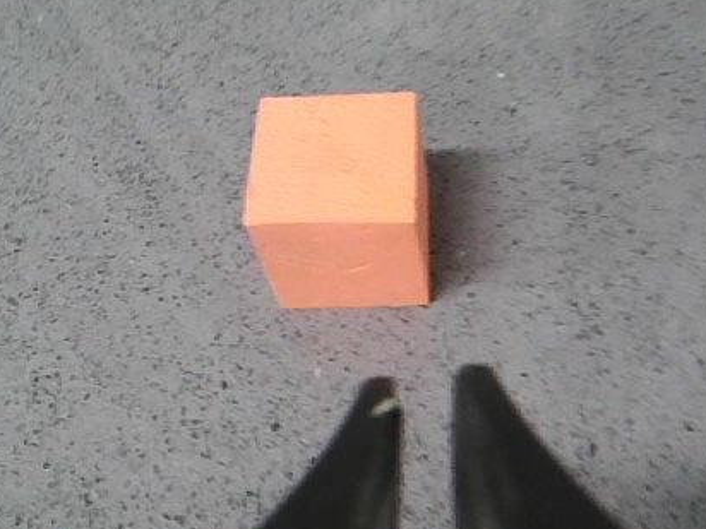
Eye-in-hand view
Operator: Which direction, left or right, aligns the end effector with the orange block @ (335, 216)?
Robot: From what I can see, left.
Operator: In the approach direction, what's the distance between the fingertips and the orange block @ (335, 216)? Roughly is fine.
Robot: 7 inches in the pointing direction.
